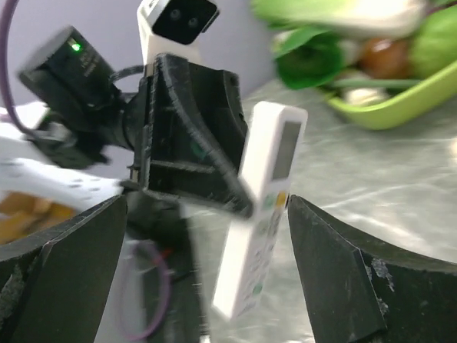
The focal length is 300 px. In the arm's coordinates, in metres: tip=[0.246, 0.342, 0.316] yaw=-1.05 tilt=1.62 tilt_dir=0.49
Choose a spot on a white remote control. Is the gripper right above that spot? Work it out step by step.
White remote control: at (275, 136)
Spot straight below the gripper: (365, 337)
Error right in the picture ≈ 0.034 m (measured parallel to the ground, though from here the point appears left of the landing spot)
Error up in the picture ≈ 0.046 m
Picture right, in the arm's axes = (cos(yaw), sin(yaw)) = (cos(-1.05), sin(-1.05)) = (0.498, -0.867)
Picture up, in the arm's axes = (-sin(yaw), cos(yaw)) = (0.867, 0.498)
Move = error right * picture right + error up * picture up = 0.034 * (0.498, -0.867) + 0.046 * (0.867, 0.498) = (0.057, -0.007) m
Target = tip + move = (0.246, 0.342) + (0.057, -0.007) = (0.303, 0.335) m
Length of the move = sqrt(0.057^2 + (-0.007)^2) = 0.057 m
Lined up (within 0.02 m)? 0.057 >= 0.02, so no
